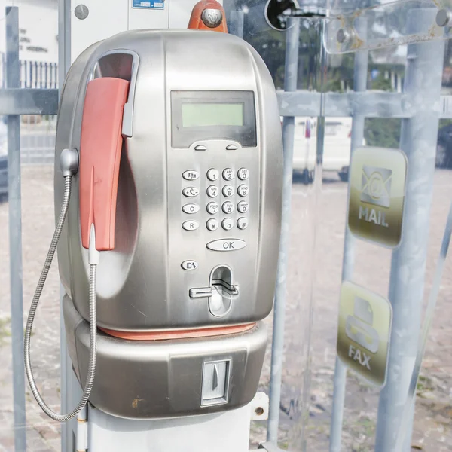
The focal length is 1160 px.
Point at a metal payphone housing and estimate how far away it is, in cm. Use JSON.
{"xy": [169, 232], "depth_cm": 144.1}
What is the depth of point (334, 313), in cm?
175.9
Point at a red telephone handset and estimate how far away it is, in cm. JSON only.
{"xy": [101, 158], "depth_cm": 141.4}
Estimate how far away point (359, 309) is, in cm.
168.9
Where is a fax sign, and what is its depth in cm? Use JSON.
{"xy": [364, 332], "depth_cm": 167.7}
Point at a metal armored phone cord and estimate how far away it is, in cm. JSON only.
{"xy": [67, 172], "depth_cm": 146.1}
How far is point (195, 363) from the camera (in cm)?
149.2
